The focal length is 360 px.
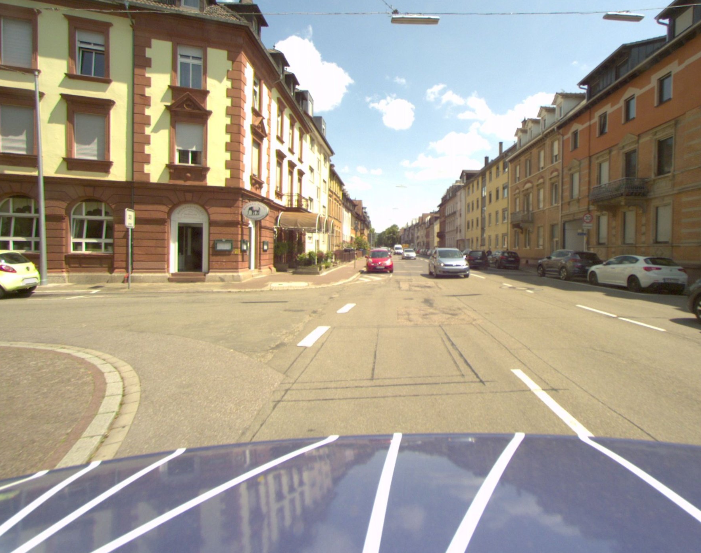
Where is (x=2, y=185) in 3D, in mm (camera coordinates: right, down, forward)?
(-13057, -3555, 15524)

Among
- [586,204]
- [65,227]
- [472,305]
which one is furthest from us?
[586,204]

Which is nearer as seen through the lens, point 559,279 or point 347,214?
point 559,279

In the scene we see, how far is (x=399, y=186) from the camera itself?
39169 millimetres

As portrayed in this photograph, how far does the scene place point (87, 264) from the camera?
53.6ft

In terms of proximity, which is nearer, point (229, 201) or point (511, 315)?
point (511, 315)

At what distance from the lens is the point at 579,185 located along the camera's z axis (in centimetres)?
2235

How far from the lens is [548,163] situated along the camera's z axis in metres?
26.6

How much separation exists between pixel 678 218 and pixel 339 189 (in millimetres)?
37539

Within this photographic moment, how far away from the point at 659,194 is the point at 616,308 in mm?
10960

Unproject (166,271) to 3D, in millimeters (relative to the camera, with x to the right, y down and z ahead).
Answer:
(-7645, -271, 16642)

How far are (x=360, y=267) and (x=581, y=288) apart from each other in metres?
16.8

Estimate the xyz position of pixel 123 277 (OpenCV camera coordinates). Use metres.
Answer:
(-9.17, -0.01, 16.39)

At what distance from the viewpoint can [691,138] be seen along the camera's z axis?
13373 millimetres

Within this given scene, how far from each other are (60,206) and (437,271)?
16.4 metres

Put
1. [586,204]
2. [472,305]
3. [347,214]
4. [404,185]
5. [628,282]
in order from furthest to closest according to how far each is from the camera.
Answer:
[347,214], [404,185], [586,204], [628,282], [472,305]

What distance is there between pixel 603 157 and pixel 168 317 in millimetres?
23722

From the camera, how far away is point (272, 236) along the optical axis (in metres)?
21.6

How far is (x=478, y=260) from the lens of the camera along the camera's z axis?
82.3ft

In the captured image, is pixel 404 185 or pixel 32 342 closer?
pixel 32 342

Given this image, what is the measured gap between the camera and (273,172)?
851 inches

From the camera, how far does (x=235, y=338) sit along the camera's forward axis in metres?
7.38

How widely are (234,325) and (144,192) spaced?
419 inches
